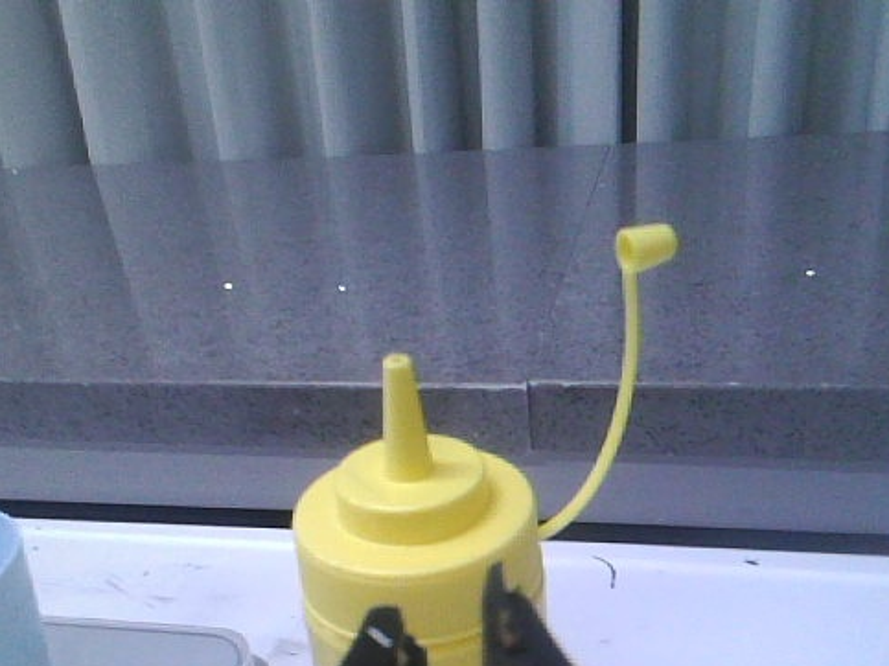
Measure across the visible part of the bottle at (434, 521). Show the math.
Real span ≈ 6.3 cm
Edge pixels: (309, 485), (539, 552)
Apparent span = √((539 - 309)² + (552 - 485)²) = 240 px
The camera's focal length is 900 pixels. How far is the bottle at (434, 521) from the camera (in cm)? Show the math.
Depth = focal length · real span / apparent span = 900 · 6.3 / 240 = 23.6 cm
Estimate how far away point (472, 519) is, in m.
0.220
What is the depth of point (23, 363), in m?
0.535
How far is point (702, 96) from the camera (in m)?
0.983
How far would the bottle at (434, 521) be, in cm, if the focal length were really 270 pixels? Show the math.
Depth = focal length · real span / apparent span = 270 · 6.3 / 240 = 7.1 cm
